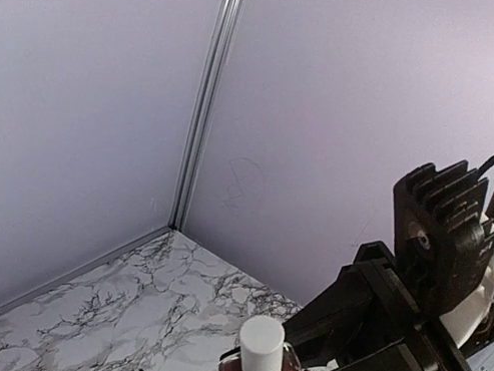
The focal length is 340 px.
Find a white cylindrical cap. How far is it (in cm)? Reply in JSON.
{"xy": [262, 335], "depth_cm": 12.1}
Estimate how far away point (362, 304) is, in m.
0.152
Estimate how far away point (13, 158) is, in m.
0.460
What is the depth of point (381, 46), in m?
0.547
